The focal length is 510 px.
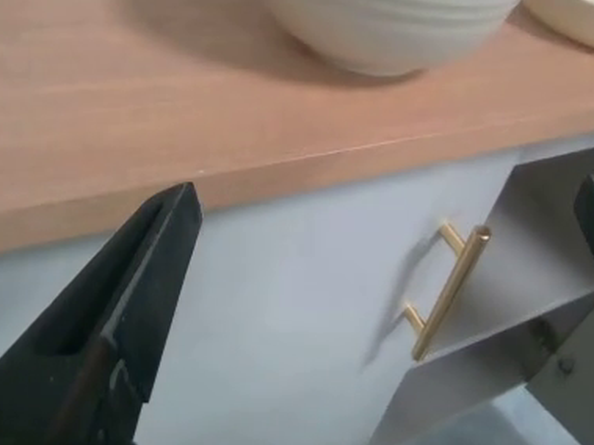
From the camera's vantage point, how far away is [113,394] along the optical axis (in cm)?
8.4

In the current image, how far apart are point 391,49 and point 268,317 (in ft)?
0.540

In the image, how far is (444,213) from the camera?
31.5 cm

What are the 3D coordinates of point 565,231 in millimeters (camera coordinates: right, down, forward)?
(417, 13, 755)

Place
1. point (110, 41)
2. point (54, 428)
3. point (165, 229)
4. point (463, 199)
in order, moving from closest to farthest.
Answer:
point (54, 428) < point (165, 229) < point (110, 41) < point (463, 199)

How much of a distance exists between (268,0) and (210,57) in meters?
0.037

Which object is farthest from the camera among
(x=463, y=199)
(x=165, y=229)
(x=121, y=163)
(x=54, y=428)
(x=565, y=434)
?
(x=565, y=434)

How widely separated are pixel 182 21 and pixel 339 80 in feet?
0.279

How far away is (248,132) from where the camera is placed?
0.189m

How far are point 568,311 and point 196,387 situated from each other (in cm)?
66.3

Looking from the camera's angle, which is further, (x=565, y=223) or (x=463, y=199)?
(x=565, y=223)

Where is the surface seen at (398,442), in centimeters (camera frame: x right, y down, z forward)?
(16.0, 34.3, 78.4)

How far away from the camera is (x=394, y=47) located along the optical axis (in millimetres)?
213

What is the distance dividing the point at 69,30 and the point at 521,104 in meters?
0.208

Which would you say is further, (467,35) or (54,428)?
(467,35)

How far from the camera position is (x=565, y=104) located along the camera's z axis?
0.245 meters

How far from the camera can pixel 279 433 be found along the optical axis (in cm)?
45.7

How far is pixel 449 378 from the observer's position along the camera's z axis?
867 millimetres

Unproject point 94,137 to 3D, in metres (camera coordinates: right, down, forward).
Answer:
(-0.066, -0.028, 0.176)

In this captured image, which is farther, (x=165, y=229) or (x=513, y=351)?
(x=513, y=351)

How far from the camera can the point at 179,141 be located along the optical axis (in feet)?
0.590

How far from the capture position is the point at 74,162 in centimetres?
16.6

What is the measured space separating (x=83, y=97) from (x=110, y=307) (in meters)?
0.126
